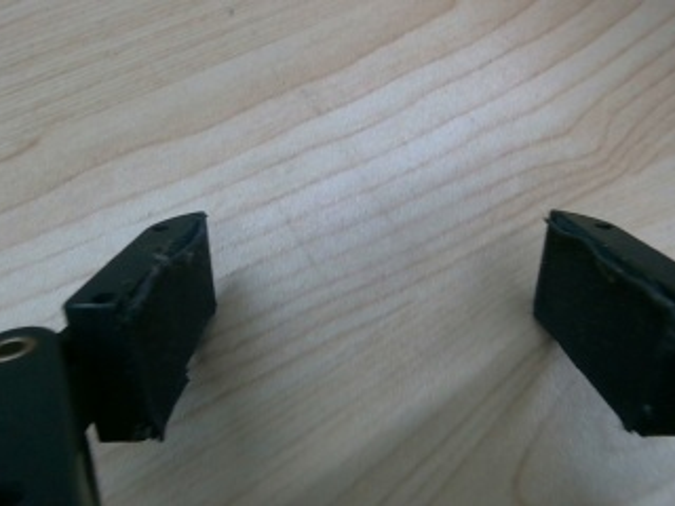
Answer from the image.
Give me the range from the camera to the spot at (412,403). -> 9.1 cm
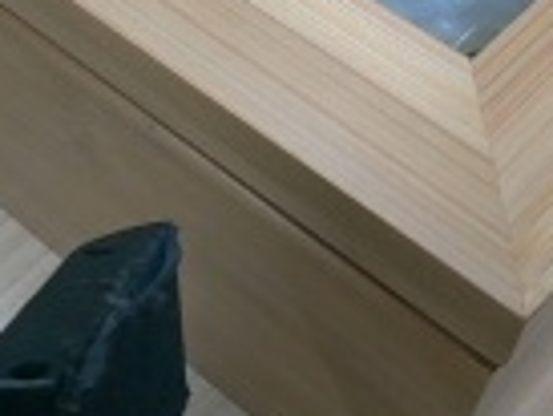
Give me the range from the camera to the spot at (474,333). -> 9.1 cm
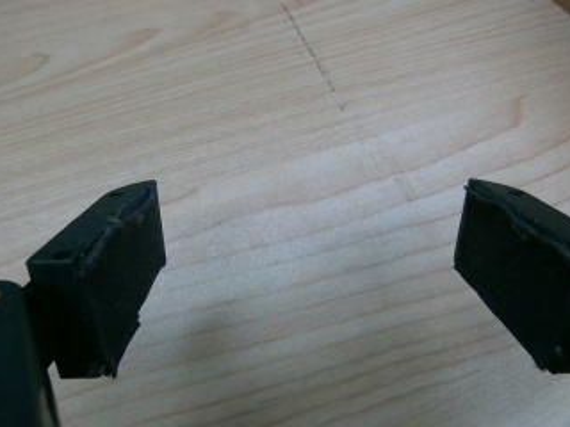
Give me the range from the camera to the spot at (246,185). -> 13.3 cm
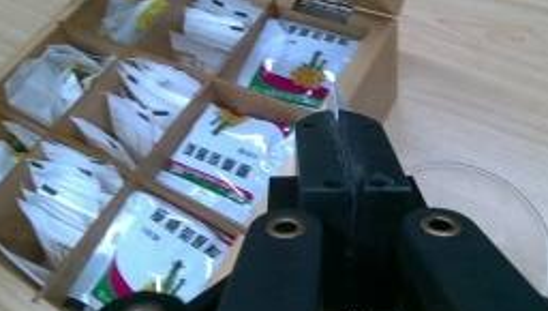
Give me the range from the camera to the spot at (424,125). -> 30.6 cm
